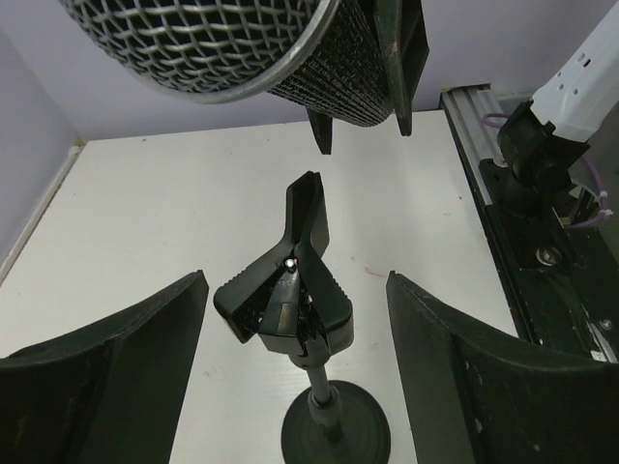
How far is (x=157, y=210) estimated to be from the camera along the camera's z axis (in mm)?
617

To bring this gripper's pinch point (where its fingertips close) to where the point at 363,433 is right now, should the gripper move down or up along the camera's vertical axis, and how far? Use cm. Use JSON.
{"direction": "down", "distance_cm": 17.6}

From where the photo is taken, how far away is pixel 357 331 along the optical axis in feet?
1.479

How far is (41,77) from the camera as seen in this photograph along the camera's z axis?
0.685 meters

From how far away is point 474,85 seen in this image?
71.2 cm

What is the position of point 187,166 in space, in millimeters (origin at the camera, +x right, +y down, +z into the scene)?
(-224, -125, 677)

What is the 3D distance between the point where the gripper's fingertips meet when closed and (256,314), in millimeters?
19

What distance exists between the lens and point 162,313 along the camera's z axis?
0.354 feet

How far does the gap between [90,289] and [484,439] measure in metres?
0.581

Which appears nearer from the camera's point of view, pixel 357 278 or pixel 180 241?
pixel 357 278

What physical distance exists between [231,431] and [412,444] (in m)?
0.186

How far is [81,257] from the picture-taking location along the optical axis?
573 millimetres

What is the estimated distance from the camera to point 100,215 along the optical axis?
62.6 centimetres

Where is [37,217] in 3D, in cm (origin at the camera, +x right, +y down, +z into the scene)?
(-47.1, -3.2, 64.1)

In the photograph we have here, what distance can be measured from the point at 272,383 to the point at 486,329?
0.373 metres

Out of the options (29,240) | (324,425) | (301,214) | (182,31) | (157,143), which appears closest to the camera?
(182,31)

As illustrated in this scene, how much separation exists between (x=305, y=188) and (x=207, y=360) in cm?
35.1

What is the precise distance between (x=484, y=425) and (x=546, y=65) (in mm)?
805

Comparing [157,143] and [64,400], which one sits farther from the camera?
[157,143]

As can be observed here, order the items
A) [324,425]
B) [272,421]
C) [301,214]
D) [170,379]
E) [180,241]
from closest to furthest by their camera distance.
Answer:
1. [170,379]
2. [301,214]
3. [324,425]
4. [272,421]
5. [180,241]

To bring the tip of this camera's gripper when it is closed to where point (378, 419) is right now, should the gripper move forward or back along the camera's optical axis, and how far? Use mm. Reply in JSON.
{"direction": "forward", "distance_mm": 231}

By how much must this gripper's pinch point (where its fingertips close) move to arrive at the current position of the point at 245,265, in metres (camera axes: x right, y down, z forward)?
(-0.087, 0.021, 0.380)

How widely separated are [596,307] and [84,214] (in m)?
0.748

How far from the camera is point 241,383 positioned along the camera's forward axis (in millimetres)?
429

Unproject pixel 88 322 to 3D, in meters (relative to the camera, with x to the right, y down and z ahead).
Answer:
(-0.298, 0.114, 0.500)

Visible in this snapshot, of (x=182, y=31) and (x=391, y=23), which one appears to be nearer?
(x=182, y=31)

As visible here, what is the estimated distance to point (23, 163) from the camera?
0.644m
